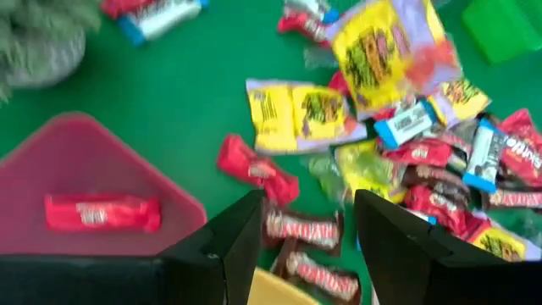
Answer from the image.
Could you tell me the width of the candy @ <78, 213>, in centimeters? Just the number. 2.8
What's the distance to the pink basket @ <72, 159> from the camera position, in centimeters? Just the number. 22.4
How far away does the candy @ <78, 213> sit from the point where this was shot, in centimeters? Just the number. 20.9
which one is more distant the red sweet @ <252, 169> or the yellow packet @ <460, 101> yellow packet
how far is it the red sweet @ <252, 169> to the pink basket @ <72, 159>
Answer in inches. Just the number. 5.9
